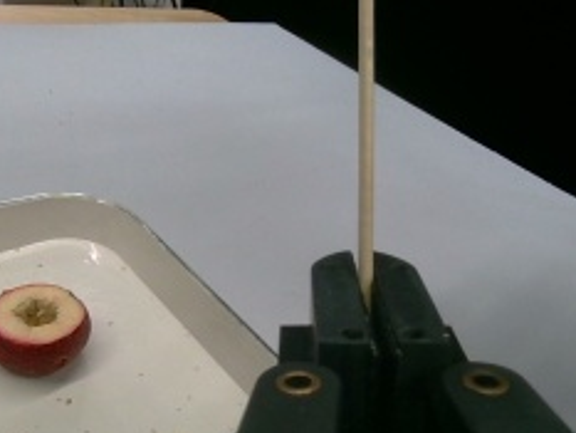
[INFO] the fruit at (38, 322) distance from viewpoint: 0.169 meters
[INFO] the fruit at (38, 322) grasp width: 0.028 meters
